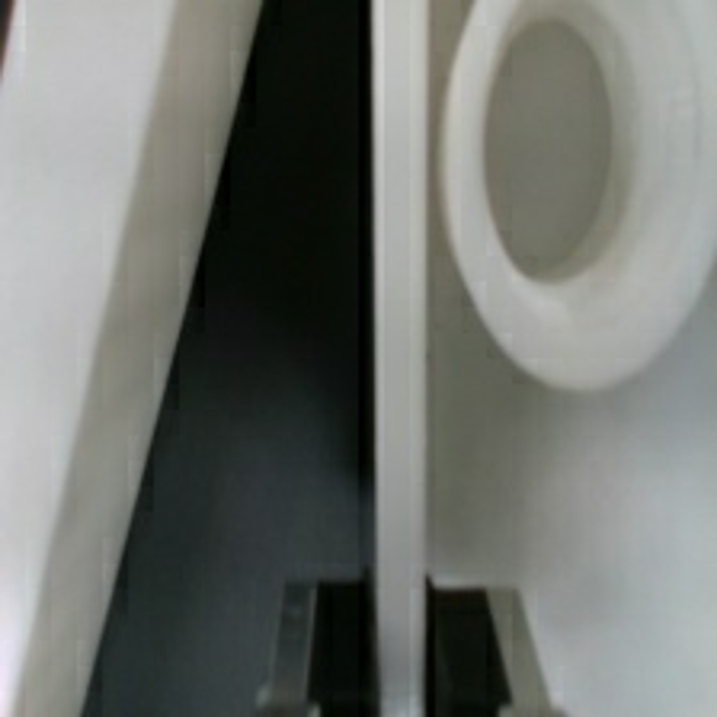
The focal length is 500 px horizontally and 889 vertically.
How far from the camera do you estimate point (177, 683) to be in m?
0.125

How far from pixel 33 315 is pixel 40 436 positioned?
0.035 feet

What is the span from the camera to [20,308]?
0.247ft

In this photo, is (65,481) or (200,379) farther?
(200,379)

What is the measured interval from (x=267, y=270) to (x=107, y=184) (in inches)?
1.63

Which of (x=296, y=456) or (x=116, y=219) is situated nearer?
(x=116, y=219)

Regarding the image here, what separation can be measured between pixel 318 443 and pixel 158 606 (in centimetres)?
4.6

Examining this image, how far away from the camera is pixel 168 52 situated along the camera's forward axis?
71mm

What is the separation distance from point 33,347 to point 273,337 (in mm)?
47

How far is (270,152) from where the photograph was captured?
10.7 centimetres

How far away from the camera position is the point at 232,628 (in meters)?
0.122

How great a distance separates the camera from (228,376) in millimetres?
114

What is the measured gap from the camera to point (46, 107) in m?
0.071

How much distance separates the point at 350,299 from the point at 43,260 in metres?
0.057

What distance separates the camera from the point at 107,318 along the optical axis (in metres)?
0.077

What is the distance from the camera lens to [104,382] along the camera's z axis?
81 millimetres

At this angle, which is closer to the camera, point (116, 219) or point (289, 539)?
point (116, 219)

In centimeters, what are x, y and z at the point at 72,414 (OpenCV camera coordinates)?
(-4.4, 0.5, 7.7)

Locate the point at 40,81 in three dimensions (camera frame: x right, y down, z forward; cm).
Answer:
(-4.5, -2.1, 7.0)

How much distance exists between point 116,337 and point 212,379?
0.034m

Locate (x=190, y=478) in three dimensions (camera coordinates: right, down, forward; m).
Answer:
(-0.040, 0.016, 0.118)
